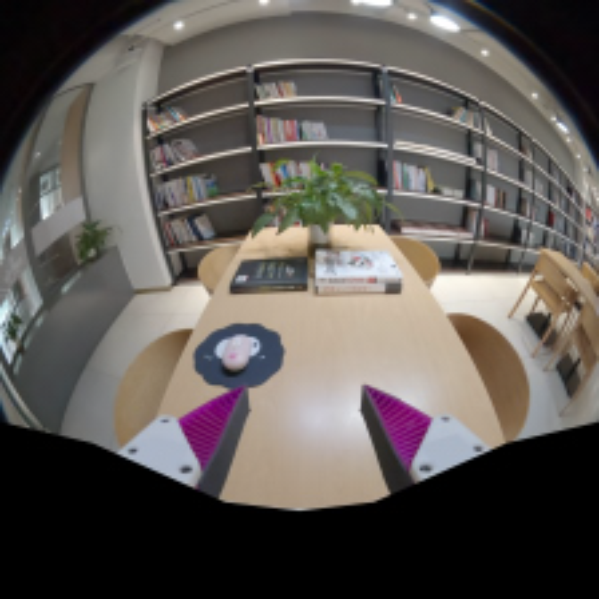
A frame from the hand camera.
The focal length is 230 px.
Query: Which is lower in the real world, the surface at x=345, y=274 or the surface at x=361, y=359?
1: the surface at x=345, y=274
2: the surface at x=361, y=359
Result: 2
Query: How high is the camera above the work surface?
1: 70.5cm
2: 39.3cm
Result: 2
